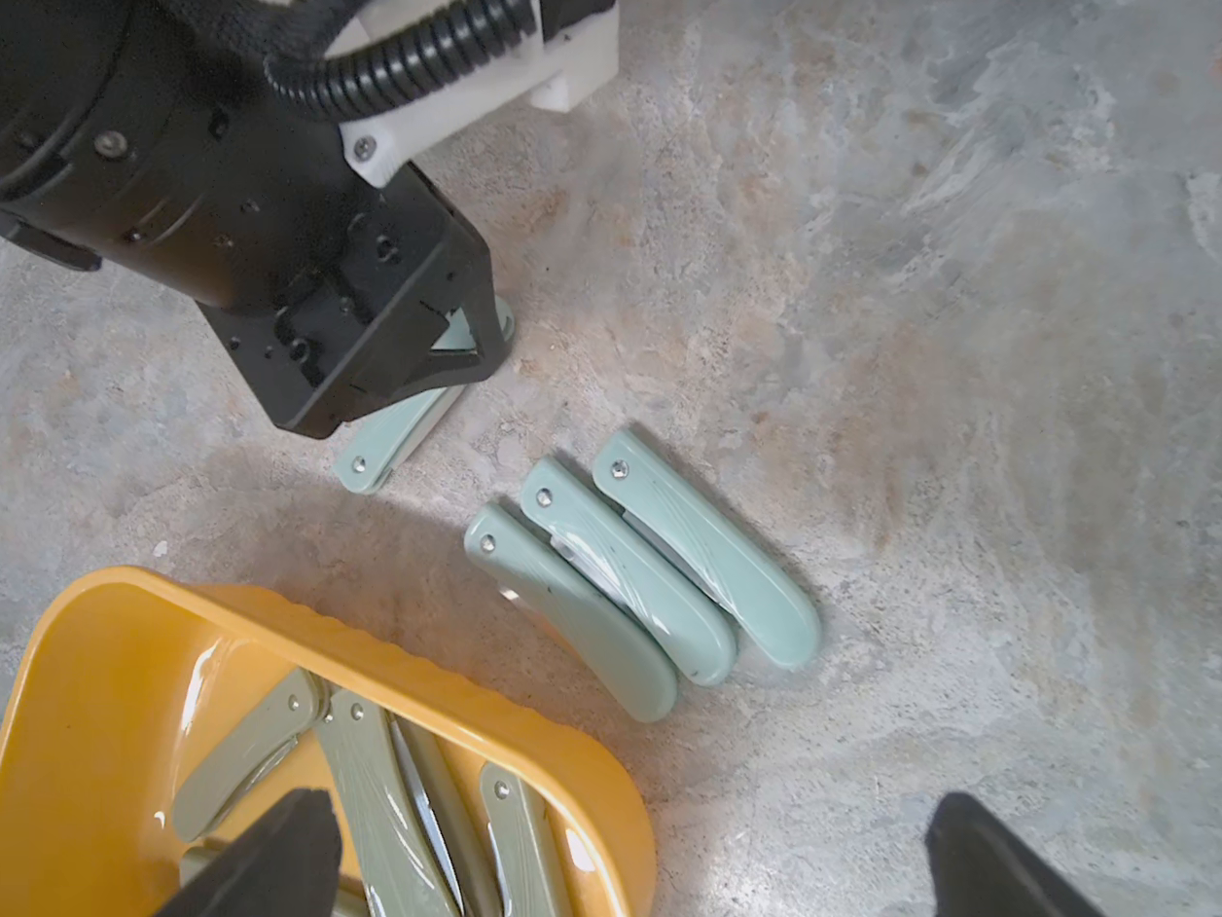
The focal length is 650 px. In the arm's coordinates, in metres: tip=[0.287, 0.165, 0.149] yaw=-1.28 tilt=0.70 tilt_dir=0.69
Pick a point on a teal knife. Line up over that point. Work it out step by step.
Teal knife: at (371, 460)
Going straight down, the gripper lands at: (756, 667)
Error right in the image ≈ -0.161 m
Error up in the image ≈ 0.073 m
Image right, in the arm's axes = (cos(yaw), sin(yaw)) = (cos(-1.28), sin(-1.28)) = (0.287, -0.958)
Image up, in the arm's axes = (-sin(yaw), cos(yaw)) = (0.958, 0.287)
Move = error right · image right + error up · image up = -0.161 · (0.287, -0.958) + 0.073 · (0.958, 0.287) = (0.024, 0.175) m
Target = tip + move = (0.287, 0.165) + (0.024, 0.175) = (0.311, 0.340) m
Length of the move = √(0.024² + 0.175²) = 0.177 m
Lined up before moving (within 0.02 m)? 0.177 ≥ 0.02, so no
